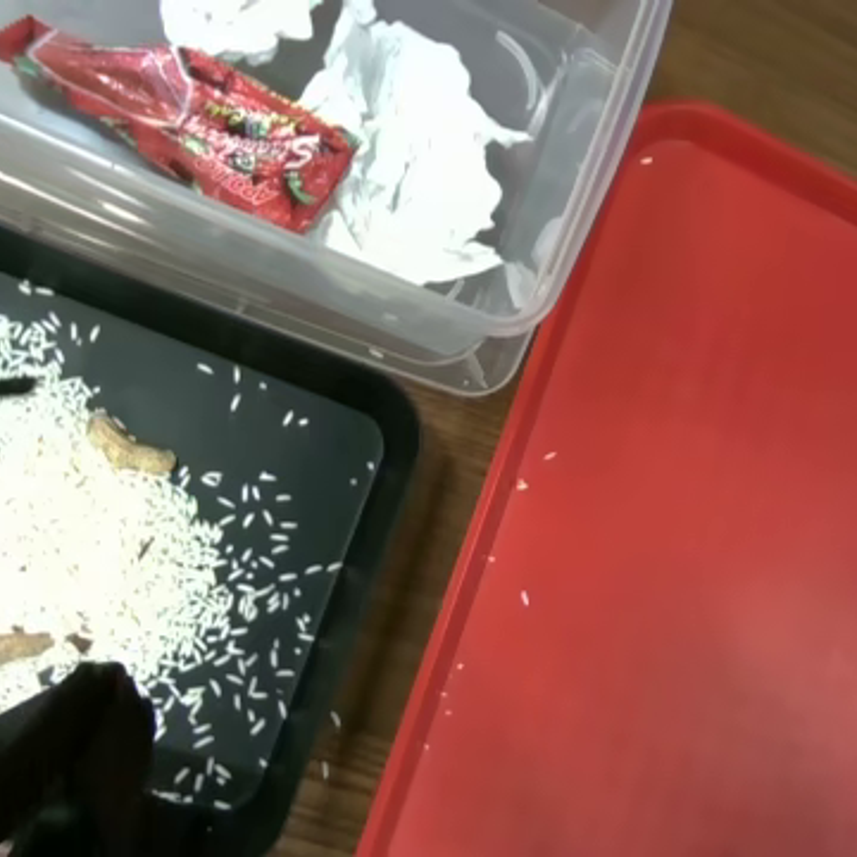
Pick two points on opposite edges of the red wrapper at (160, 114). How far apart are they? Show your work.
Physical size ≈ 4.6 cm
Opposite edges: (139, 152), (196, 50)
Size in the image = sqrt((196 - 139)^2 + (152 - 50)^2) = 117 px
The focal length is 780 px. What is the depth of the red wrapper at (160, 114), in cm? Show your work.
Distance = focal length * physical size / size in the image = 780 * 4.6 / 117 = 30.7 cm
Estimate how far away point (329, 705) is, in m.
0.29
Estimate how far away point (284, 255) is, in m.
0.24
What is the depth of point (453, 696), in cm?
32.0
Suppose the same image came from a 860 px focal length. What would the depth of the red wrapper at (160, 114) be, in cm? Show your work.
Distance = focal length * physical size / size in the image = 860 * 4.6 / 117 = 33.8 cm
